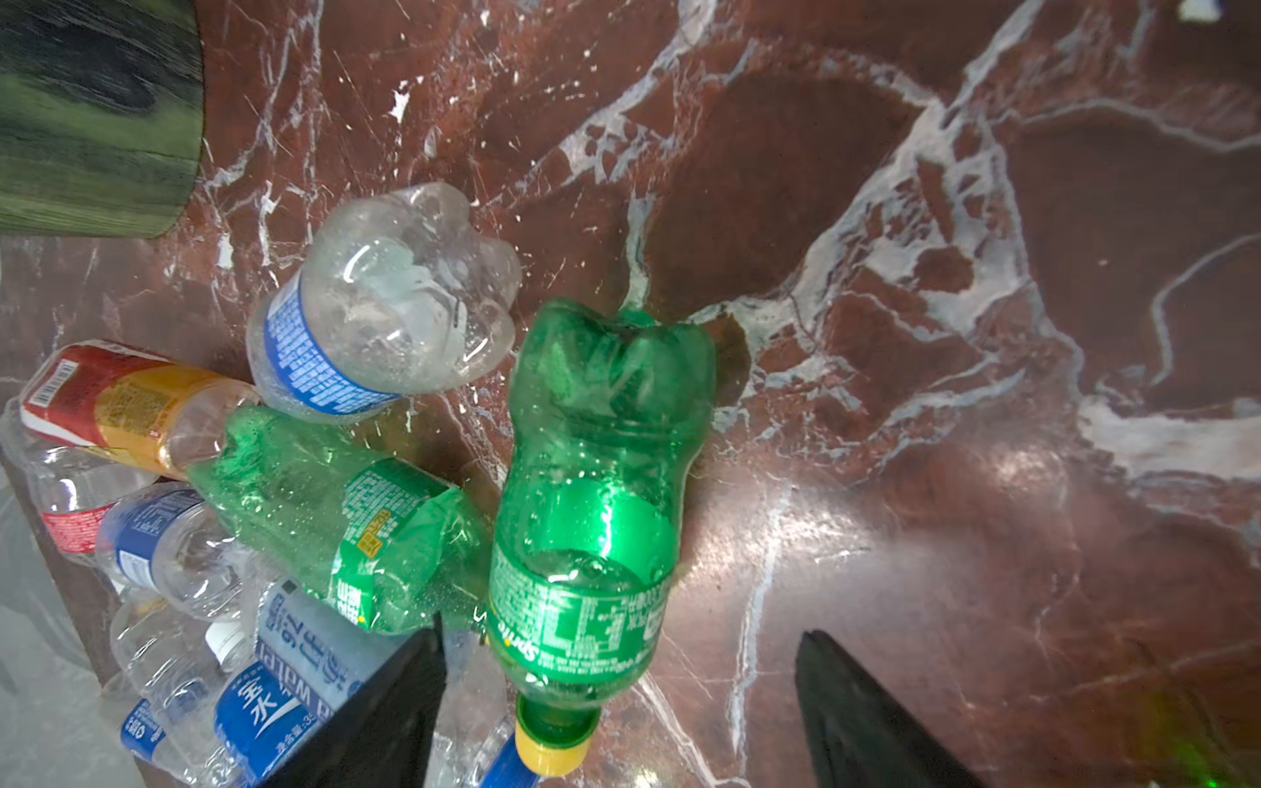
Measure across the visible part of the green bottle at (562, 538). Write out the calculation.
Real span ≈ 5.6 cm
Endpoints: (495, 524), (677, 562)
Span in pixels = √((677 − 495)² + (562 − 524)²) = 186 px
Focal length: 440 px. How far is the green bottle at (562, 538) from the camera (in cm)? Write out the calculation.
Depth = focal length × real span / span in pixels = 440 × 5.6 / 186 = 13.2 cm
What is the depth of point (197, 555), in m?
0.232
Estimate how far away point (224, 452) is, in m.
0.189
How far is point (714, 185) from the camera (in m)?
0.145
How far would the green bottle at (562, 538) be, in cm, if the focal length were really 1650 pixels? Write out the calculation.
Depth = focal length × real span / span in pixels = 1650 × 5.6 / 186 = 49.7 cm
